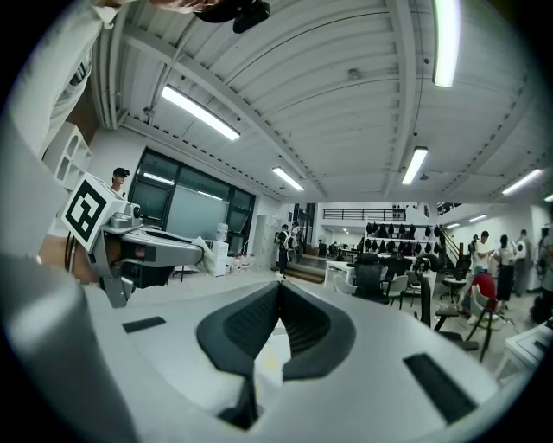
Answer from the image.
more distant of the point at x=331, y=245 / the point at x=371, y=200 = the point at x=331, y=245
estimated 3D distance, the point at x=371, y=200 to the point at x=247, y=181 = 3.92 m
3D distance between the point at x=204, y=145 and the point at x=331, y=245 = 8.17 m
